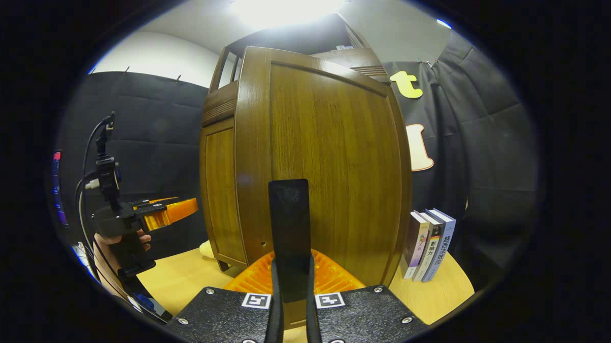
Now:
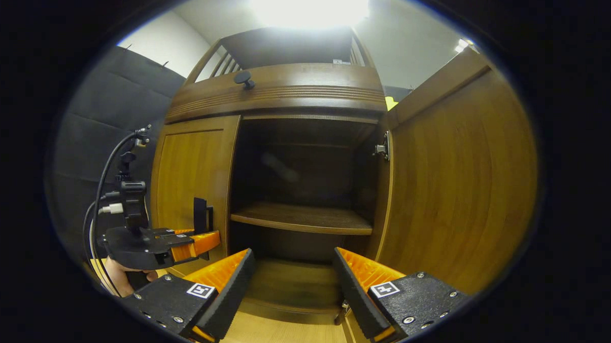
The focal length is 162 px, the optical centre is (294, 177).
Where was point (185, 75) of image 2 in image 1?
[206, 85]
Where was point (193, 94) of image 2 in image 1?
[220, 98]
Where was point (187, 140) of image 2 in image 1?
[227, 136]
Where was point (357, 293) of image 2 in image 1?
on the gripper
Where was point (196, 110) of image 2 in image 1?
[228, 111]
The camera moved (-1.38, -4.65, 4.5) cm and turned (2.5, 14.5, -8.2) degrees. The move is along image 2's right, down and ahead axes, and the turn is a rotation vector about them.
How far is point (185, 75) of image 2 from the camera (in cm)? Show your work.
Match in image 1: (206, 85)
Lens distortion: too large to triangulate
Estimated depth ≈ 91.8 cm
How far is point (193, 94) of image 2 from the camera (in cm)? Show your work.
Match in image 1: (220, 98)
Lens distortion: too large to triangulate
Estimated depth ≈ 31.4 cm
